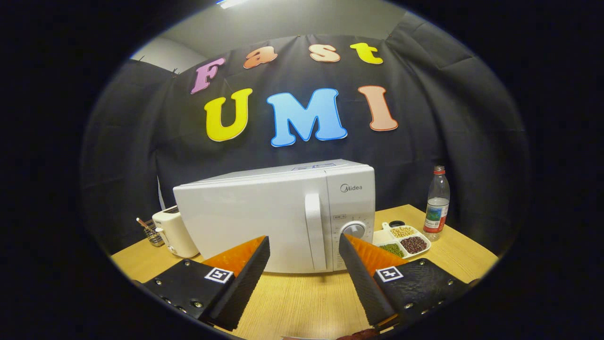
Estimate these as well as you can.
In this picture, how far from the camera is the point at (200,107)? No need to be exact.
About 679 mm.
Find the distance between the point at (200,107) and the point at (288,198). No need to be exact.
~924 mm
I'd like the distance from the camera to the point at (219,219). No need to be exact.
Roughly 235 mm from the viewpoint.
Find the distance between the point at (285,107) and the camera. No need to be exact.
I'd say 664 mm.
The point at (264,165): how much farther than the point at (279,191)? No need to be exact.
477 mm more distance.
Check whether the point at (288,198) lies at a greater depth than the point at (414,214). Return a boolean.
false
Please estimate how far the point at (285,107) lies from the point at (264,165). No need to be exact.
They're about 331 mm apart.
